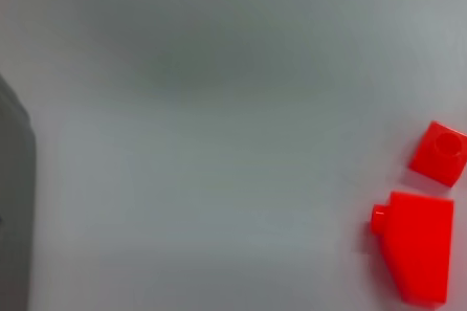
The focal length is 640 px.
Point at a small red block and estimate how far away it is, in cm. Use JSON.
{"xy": [443, 153], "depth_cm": 20.6}
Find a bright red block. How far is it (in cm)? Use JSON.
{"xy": [419, 247], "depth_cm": 19.3}
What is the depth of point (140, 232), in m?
0.21
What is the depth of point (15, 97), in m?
0.22
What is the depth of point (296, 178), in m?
0.22
